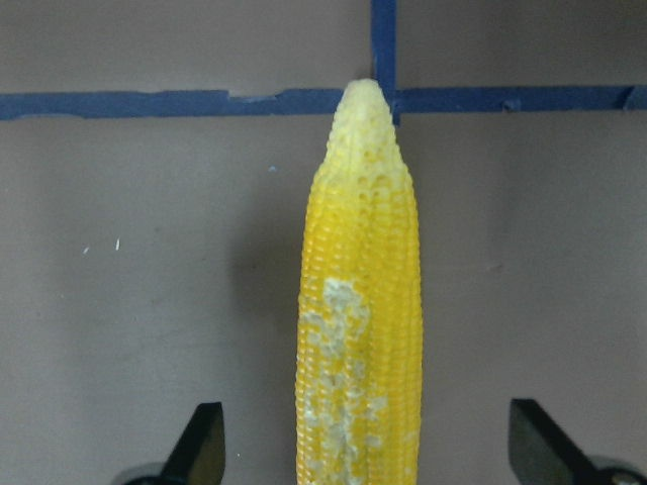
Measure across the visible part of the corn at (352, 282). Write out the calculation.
Physical size ≈ 4.2 cm
Endpoints: (302, 281), (420, 284)
Apparent size = √((420 − 302)² + (284 − 281)²) = 118 px
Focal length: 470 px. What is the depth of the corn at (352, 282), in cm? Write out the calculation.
Depth = focal length × physical size ÷ apparent size = 470 × 4.2 ÷ 118 = 16.7 cm
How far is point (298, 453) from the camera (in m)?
0.175
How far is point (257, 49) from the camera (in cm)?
15.6
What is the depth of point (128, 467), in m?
0.199
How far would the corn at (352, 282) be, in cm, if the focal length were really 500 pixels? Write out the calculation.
Depth = focal length × physical size ÷ apparent size = 500 × 4.2 ÷ 118 = 17.8 cm
